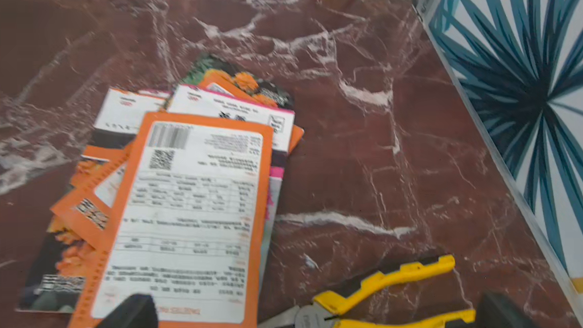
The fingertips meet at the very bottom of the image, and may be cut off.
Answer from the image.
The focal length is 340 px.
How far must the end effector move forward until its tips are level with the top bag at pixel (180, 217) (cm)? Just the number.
13.5

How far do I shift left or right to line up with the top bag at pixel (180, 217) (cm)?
left 10.4

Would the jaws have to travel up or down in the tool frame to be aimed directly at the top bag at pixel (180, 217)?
down

